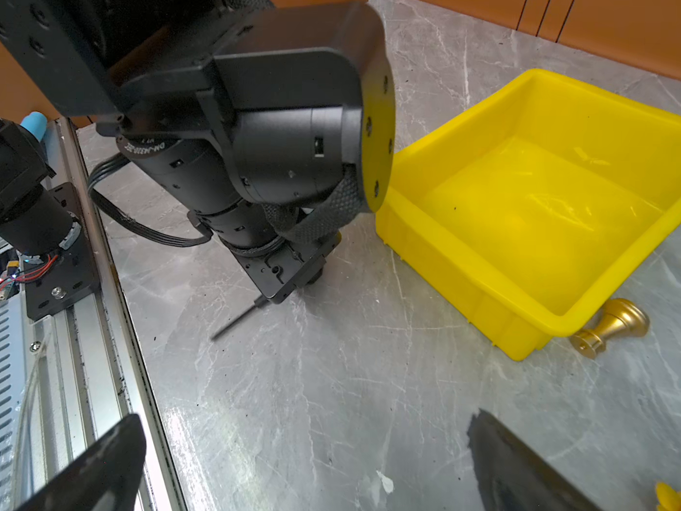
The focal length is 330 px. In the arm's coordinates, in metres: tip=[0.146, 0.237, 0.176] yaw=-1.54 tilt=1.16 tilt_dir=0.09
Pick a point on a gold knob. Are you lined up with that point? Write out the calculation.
Gold knob: pixel (624, 321)
Where the gripper would land if lowered straight down: (337, 486)
Error right in the image ≈ 0.216 m
Error up in the image ≈ 0.085 m
Image right, in the arm's axes = (cos(yaw), sin(yaw)) = (cos(-1.54), sin(-1.54)) = (0.031, -1.000)
Image up, in the arm's axes = (-sin(yaw), cos(yaw)) = (1.000, 0.031)
Move = error right × image right + error up × image up = 0.216 × (0.031, -1.000) + 0.085 × (1.000, 0.031) = (0.092, -0.213) m
Target = tip + move = (0.146, 0.237) + (0.092, -0.213) = (0.238, 0.024) m
Length of the move = √(0.092² + (-0.213)²) = 0.232 m
Lined up (within 0.02 m)? 0.232 ≥ 0.02, so no
